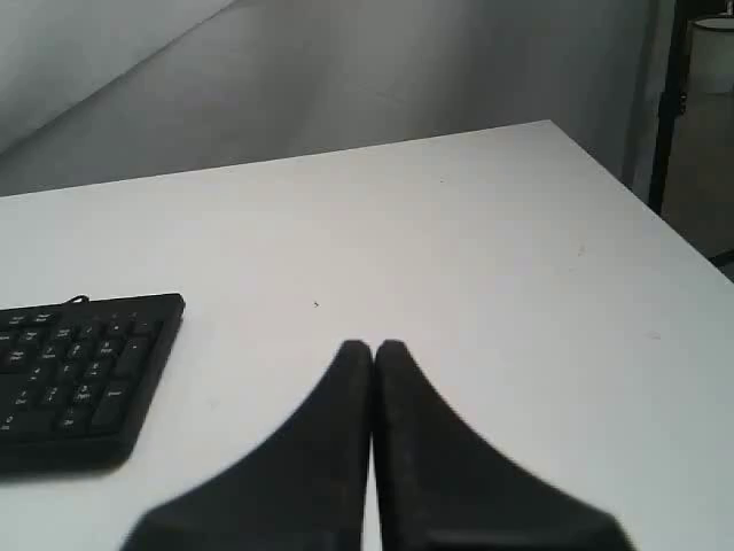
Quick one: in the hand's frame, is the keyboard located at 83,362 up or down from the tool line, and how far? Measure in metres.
down by 0.106m
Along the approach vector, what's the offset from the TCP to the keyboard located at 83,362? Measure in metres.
0.199m
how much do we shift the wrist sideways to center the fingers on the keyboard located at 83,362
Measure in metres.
left by 0.169m
